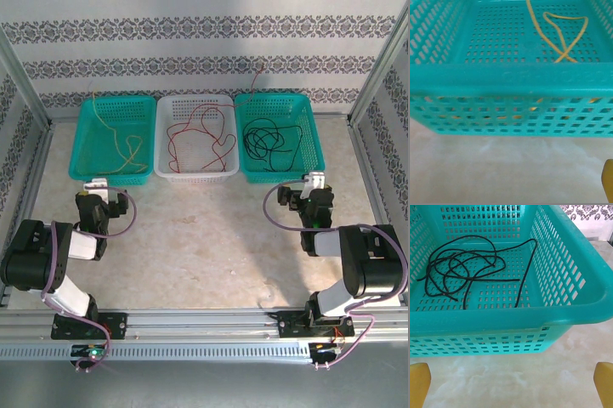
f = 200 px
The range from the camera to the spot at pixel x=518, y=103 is 11.0 cm.
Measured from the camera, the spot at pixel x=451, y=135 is 18.2 cm away.
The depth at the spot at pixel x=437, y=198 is 14.6 cm.
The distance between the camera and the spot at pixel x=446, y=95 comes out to 8.4 cm.
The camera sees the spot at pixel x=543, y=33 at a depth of 28.3 cm.
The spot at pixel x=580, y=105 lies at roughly 11.2 cm from the camera.
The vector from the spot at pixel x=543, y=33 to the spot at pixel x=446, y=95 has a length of 23.2 cm.
